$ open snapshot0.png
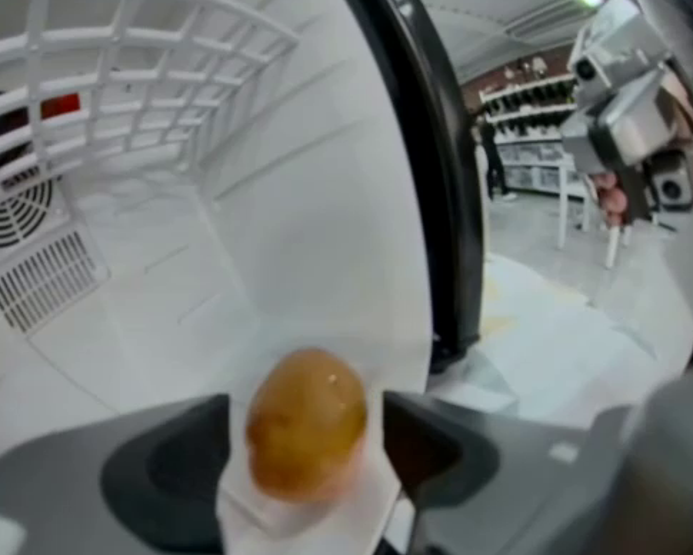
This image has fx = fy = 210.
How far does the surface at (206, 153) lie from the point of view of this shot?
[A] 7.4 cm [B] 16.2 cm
B
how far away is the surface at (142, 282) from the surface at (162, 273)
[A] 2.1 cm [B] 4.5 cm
A
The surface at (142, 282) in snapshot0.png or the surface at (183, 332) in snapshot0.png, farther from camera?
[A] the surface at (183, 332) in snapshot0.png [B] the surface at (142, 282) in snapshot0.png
A
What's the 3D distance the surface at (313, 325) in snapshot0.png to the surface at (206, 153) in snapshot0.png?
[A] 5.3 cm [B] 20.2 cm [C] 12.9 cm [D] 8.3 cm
B
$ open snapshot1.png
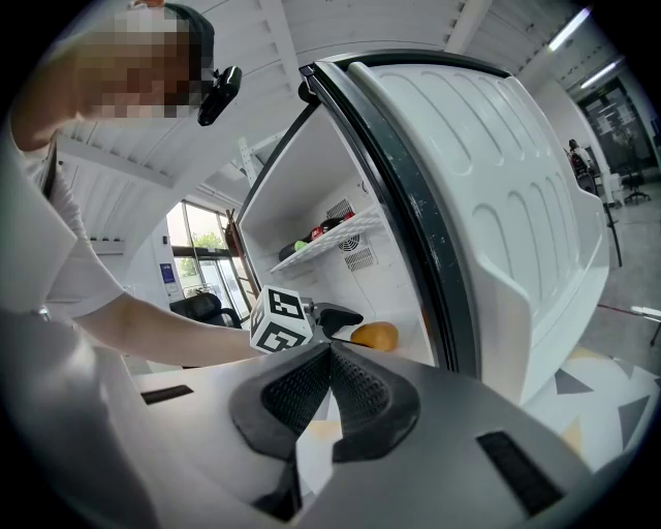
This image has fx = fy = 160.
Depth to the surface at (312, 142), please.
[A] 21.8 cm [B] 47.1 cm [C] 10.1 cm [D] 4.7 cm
A
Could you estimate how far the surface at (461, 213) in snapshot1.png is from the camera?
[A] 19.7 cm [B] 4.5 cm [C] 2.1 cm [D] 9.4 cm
D
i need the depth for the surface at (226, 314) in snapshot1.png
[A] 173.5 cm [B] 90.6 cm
B
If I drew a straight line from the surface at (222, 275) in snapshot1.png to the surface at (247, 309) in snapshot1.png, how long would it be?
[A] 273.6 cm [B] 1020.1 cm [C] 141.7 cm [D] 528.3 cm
C
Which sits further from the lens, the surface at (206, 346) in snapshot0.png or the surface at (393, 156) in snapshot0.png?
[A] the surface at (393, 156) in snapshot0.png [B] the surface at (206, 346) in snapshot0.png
B
